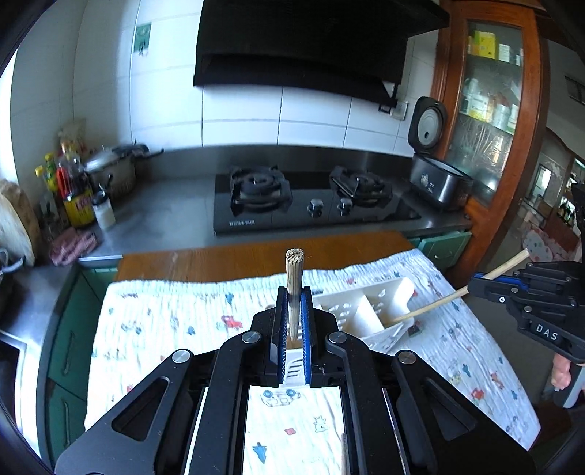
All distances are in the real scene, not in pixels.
A straight line from point (230, 69) to point (290, 164) would be 49.8 cm long.
From the viewpoint of this photo, point (290, 164) is 98.4 cm away.
The distance between the lens and point (230, 69) is 64.1 cm.
Point (314, 162) lies at roughly 101.0 cm from the camera.
Going straight from point (314, 162) to point (318, 57) covers 49.0 cm.
The camera is separated from point (318, 57) by 66.1 cm.
Point (341, 60) is at a depth of 68.6 cm.
